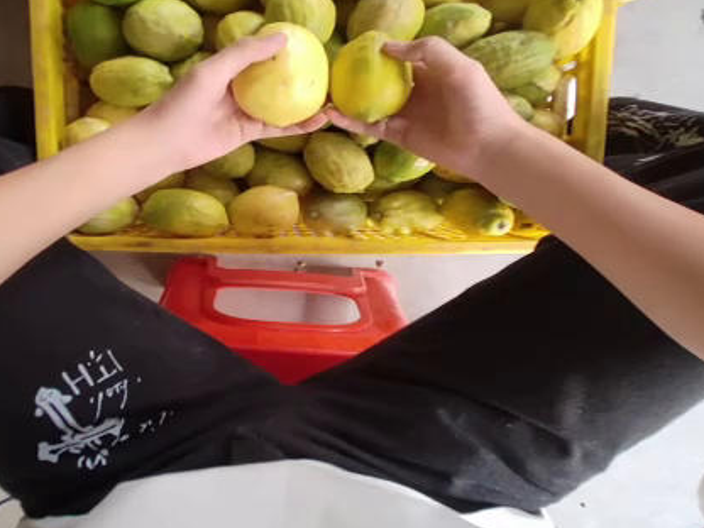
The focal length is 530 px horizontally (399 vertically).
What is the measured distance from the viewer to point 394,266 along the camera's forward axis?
2.472ft

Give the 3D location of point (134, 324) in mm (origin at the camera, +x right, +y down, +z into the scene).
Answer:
(-146, 54, 341)

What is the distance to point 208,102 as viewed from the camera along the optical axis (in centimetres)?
28.0

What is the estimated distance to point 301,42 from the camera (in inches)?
11.64

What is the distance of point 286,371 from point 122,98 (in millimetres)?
338

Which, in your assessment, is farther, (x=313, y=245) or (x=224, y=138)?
(x=313, y=245)

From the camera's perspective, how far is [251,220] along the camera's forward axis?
0.466 meters

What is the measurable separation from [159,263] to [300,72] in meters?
0.503

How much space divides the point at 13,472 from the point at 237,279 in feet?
1.119

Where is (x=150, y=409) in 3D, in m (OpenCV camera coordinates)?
(-0.132, 0.125, 0.339)

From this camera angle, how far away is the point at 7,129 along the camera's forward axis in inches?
16.29

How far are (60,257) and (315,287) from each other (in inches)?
13.80

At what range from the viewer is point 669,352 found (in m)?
0.316

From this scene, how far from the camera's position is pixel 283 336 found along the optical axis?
501 mm

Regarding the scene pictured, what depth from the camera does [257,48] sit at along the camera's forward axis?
0.278m

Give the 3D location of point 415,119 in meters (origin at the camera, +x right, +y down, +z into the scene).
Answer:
(0.041, -0.126, 0.345)

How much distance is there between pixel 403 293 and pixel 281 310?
0.170m

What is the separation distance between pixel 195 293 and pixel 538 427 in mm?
385

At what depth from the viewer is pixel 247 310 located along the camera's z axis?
73.5cm
